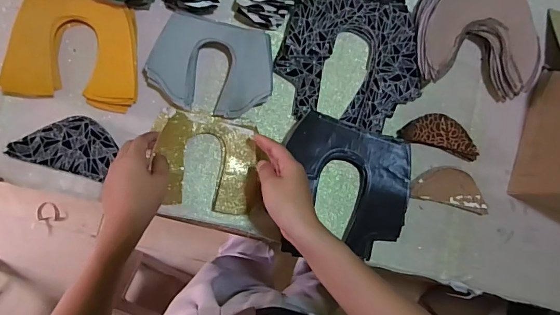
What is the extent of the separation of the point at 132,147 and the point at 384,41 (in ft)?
1.19

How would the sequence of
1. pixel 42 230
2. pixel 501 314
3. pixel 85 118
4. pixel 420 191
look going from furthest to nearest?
pixel 501 314 > pixel 42 230 > pixel 420 191 > pixel 85 118

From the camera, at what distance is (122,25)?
502mm

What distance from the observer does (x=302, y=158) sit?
52.0 centimetres

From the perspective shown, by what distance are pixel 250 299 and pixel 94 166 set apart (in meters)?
0.27

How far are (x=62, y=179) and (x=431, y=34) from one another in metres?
0.53

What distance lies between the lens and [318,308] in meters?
0.54

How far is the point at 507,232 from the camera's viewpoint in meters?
0.57

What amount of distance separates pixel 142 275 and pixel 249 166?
2.665 ft

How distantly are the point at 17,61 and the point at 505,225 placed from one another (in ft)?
2.29

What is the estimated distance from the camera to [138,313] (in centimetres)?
84.9

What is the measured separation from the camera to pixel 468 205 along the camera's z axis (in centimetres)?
56.4

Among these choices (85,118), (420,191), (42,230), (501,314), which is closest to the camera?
(85,118)

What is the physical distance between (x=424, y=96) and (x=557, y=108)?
6.60 inches

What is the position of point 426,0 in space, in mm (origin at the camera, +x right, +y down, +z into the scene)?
(207, -222, 549)

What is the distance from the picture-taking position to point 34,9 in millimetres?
481

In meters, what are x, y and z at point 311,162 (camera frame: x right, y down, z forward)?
(0.043, 0.007, 0.524)

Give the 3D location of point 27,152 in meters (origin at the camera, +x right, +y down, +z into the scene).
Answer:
(-0.308, -0.007, 0.475)

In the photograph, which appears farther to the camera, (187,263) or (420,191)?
(187,263)

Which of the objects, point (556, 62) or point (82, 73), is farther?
point (556, 62)

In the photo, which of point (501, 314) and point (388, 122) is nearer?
point (388, 122)

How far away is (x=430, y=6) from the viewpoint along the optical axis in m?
0.54

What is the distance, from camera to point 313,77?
54.5 cm
